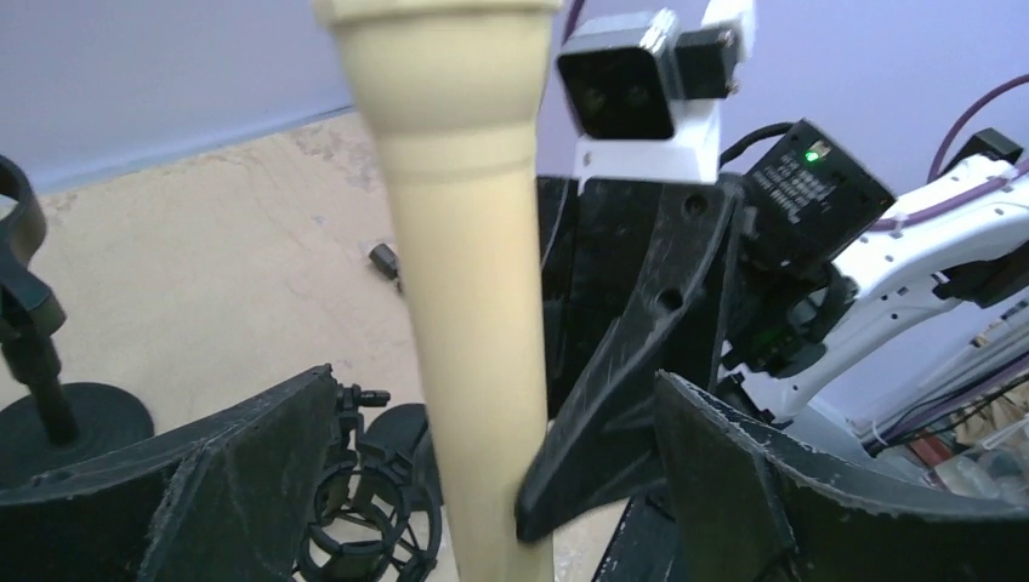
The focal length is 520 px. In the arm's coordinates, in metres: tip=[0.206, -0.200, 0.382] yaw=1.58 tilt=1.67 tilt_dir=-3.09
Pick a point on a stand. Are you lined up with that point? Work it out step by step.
Stand: at (87, 421)
Going straight down, the gripper lands at: (494, 380)
Error right in the picture ≈ -0.238 m
Error up in the picture ≈ 0.147 m, after correcting for the viewing angle (in raw pixels, the point is below the landing spot)
Picture right, in the arm's axes = (cos(yaw), sin(yaw)) = (cos(1.58), sin(1.58)) = (-0.009, 1.000)
Picture up, in the arm's axes = (-sin(yaw), cos(yaw)) = (-1.000, -0.009)
Move = error right × picture right + error up × picture up = -0.238 × (-0.009, 1.000) + 0.147 × (-1.000, -0.009) = (-0.145, -0.239) m
Goal = tip + move = (0.206, -0.200) + (-0.145, -0.239) = (0.061, -0.439) m
Distance to move = √((-0.145)² + (-0.239)²) = 0.280 m
Lined up (within 0.02 m)? 0.280 ≥ 0.02, so no
